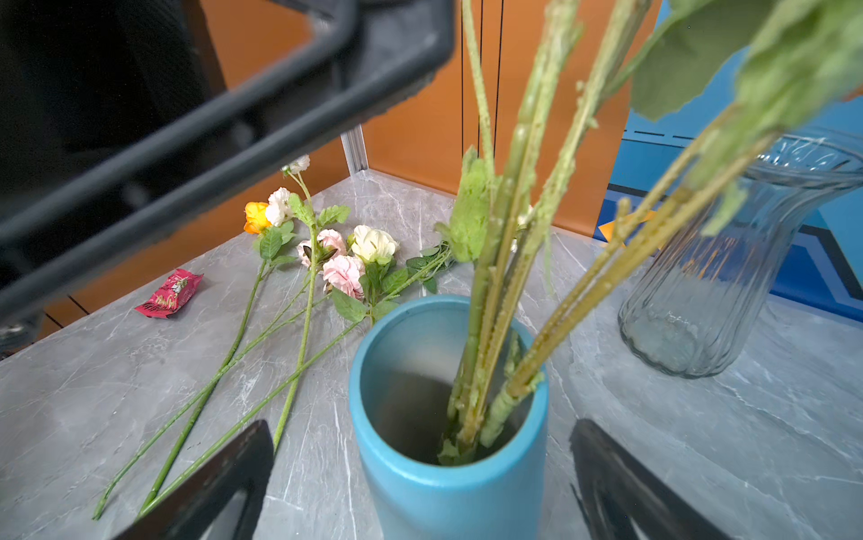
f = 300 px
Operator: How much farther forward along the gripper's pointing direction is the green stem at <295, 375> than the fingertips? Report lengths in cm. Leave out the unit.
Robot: 19.3
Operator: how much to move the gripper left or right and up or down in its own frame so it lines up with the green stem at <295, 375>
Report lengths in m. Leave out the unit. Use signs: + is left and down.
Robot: [+0.140, +0.177]
